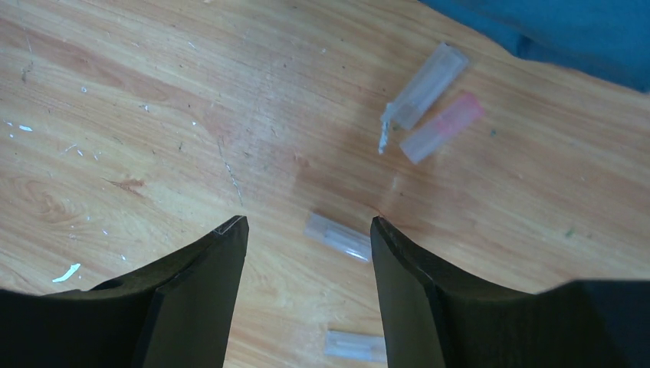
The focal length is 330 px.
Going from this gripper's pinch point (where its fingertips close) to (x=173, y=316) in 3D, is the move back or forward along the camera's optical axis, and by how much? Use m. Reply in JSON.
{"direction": "back", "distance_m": 0.074}

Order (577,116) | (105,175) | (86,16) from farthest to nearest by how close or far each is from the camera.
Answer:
(105,175)
(86,16)
(577,116)

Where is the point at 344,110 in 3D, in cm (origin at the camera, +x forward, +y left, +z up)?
(16.6, -1.1, 3.6)

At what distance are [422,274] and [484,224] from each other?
0.108 meters

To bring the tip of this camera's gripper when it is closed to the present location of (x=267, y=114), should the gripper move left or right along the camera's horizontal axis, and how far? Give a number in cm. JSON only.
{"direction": "left", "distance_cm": 2.3}

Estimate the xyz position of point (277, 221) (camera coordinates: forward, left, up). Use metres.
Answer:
(0.193, 0.026, -0.023)

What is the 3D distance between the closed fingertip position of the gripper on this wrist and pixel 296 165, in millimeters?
43

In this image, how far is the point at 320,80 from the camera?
163 mm

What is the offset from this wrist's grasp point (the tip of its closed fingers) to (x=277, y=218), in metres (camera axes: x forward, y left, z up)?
(0.044, 0.020, -0.002)

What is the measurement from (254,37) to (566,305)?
0.537 feet

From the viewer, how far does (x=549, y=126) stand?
0.151 m

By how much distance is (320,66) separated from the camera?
0.161m

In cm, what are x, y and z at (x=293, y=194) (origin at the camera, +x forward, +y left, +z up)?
(18.6, 1.6, -0.7)

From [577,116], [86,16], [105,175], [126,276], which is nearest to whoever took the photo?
[126,276]

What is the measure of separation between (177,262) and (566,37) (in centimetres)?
13.6

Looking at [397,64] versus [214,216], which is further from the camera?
[214,216]

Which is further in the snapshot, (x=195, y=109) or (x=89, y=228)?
(x=89, y=228)

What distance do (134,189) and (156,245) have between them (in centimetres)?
4.0

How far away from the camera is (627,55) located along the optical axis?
0.332 feet

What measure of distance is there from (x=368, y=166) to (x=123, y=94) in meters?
0.143

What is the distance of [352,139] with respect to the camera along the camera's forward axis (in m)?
0.170

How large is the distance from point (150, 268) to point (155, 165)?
12.5 cm

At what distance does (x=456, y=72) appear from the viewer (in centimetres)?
14.4

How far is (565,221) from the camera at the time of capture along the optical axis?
16.4 centimetres

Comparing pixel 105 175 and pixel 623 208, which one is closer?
pixel 623 208

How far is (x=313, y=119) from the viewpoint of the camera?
17.0 centimetres

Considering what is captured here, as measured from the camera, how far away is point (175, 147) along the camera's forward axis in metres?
0.189
